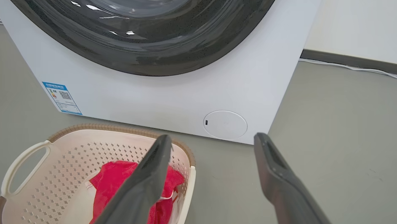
Compute the depth of the basket seen at x=61, y=172 in camera coordinates.
A: 228 millimetres
B: 430 millimetres
-> B
Is point x=90, y=91 at a shallower depth than point x=273, y=115?
A: No
B: Yes
-> A
By what amount is point x=348, y=133 deeper than point x=382, y=193?
A: 200 millimetres
B: 382 millimetres
C: 730 millimetres
D: 105 millimetres
-> D
How much distance separates the camera from point x=161, y=80?
A: 623 millimetres
B: 304 millimetres
C: 435 millimetres
-> C
What's the distance from my viewpoint to point x=308, y=94?
A: 903 millimetres
B: 452 millimetres
C: 639 millimetres
-> C
What's the z-distance of point x=96, y=160 from the camera?
A: 483 millimetres
B: 964 millimetres
C: 242 millimetres
D: 1922 millimetres
-> A
